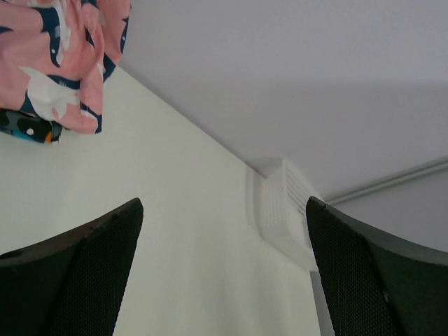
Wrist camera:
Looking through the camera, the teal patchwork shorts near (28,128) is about 0.341m away.
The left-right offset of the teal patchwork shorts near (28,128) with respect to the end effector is 0.247m to the left.
